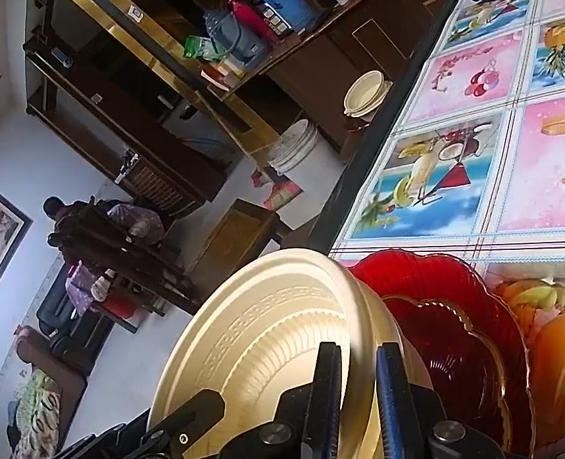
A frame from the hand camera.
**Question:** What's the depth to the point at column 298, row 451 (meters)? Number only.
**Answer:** 0.08

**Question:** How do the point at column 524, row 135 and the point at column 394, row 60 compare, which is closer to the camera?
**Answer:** point at column 524, row 135

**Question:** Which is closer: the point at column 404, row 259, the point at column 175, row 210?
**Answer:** point at column 404, row 259

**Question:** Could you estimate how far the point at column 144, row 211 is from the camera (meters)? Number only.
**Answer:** 3.75

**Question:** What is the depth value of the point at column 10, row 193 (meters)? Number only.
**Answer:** 4.05

